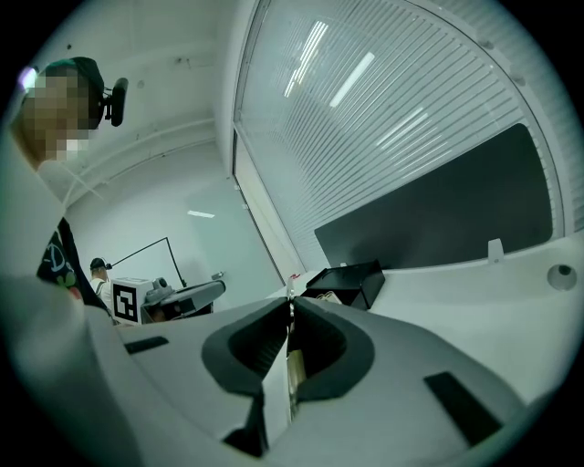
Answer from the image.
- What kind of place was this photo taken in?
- A white-walled indoor room
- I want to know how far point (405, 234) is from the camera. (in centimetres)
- About 32cm
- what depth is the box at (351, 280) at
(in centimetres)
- About 38cm
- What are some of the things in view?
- Gripper jaws, a black container, two people, a black-and-white square marker, ceiling lights
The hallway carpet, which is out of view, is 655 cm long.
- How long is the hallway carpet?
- 655 cm
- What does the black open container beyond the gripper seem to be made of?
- Plastic
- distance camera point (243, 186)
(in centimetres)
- About 193cm
